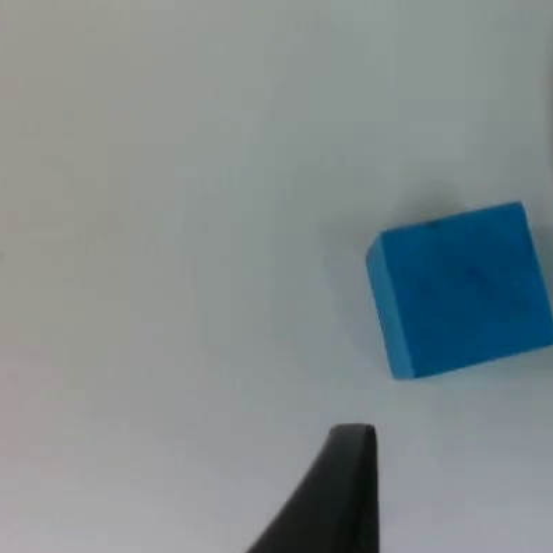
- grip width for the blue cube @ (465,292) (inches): 2.4
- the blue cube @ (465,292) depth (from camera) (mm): 273
